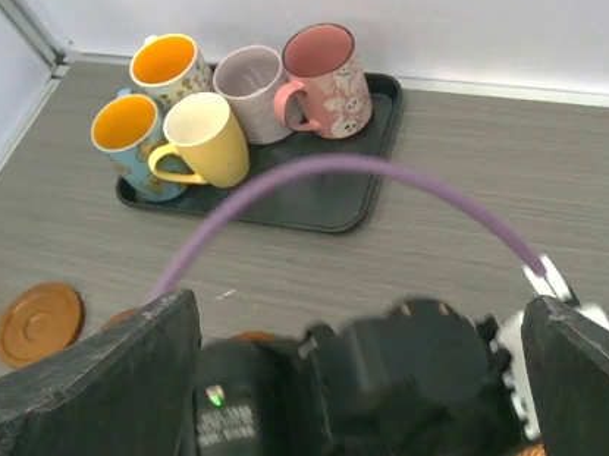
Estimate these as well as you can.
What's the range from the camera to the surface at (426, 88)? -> 32.2 in.
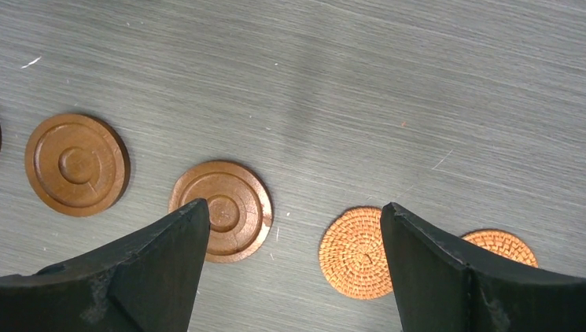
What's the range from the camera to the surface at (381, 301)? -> 14.5 in.
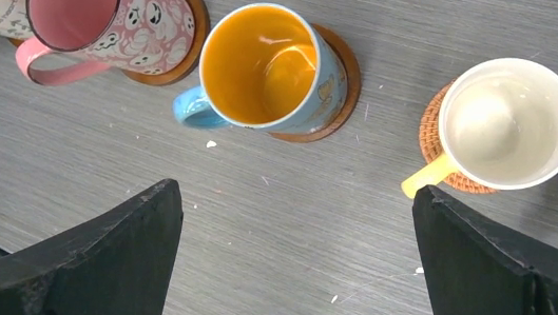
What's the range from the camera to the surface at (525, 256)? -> 3.3 in.
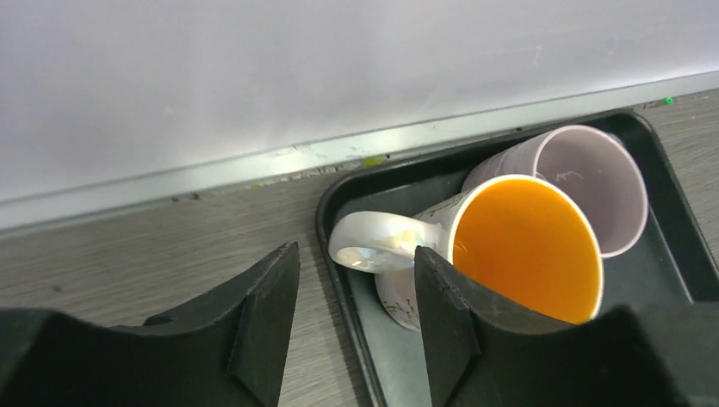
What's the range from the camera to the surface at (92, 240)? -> 9.3 in.
